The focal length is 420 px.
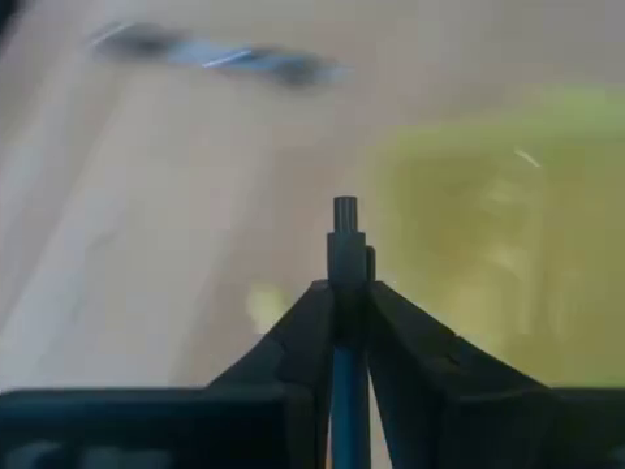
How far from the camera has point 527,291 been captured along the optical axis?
0.663 feet

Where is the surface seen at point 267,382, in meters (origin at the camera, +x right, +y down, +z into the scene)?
(-0.006, 0.021, 0.058)

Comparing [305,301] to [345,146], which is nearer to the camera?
[305,301]

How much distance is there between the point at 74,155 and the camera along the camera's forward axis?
23.3 centimetres

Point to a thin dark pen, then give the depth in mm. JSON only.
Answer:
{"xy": [345, 248], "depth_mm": 101}

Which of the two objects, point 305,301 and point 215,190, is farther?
point 215,190

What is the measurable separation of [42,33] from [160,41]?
0.251 feet

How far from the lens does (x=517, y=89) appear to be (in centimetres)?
22.9

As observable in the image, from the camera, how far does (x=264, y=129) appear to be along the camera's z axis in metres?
0.231

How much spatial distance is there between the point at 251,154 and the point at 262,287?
0.239ft

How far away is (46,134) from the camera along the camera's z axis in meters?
0.237

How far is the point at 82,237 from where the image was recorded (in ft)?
0.722

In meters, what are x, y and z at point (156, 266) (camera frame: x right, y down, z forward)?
(-0.080, 0.016, 0.214)

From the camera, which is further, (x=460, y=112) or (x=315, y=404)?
(x=460, y=112)

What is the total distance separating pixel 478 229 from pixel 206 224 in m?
0.140

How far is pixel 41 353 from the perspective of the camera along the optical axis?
205mm

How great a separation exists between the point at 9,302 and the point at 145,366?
0.081 m

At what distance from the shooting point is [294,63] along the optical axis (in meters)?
0.241
